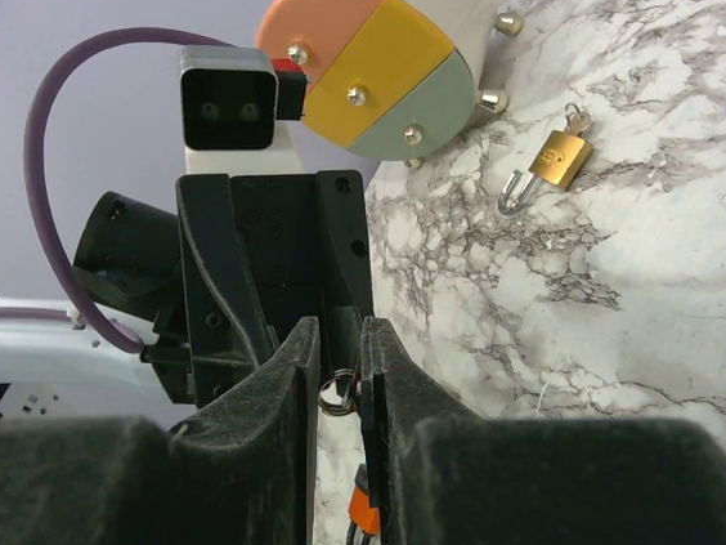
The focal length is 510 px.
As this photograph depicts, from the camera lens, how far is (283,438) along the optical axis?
0.069m

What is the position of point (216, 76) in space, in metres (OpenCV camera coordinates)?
(-0.063, -0.084, 0.216)

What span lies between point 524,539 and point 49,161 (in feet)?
2.739

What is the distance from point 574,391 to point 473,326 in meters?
0.123

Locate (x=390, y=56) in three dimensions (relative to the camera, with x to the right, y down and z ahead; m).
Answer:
(0.027, -0.211, 0.490)

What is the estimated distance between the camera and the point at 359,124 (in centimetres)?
58.8

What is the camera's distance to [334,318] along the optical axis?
207 mm

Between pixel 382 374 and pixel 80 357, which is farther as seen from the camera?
pixel 80 357

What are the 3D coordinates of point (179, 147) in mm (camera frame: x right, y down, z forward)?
(-274, -186, 753)

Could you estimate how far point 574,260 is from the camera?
1.176ft

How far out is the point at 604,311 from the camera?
12.53 inches

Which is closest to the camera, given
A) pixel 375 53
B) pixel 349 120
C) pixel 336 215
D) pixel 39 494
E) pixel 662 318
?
pixel 39 494

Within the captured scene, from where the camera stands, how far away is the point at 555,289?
363 mm

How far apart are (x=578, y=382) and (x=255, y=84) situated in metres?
0.252

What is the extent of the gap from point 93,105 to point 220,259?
2.123 ft

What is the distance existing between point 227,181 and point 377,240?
47.6 cm

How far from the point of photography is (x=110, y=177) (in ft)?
2.420

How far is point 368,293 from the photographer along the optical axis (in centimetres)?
19.8

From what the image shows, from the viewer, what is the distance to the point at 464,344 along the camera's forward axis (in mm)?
426

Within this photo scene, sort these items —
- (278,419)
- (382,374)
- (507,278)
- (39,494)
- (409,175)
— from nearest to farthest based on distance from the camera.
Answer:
(39,494), (278,419), (382,374), (507,278), (409,175)

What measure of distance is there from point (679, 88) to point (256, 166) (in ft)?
0.971

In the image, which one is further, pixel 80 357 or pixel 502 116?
pixel 502 116

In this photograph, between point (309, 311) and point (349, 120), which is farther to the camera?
point (349, 120)
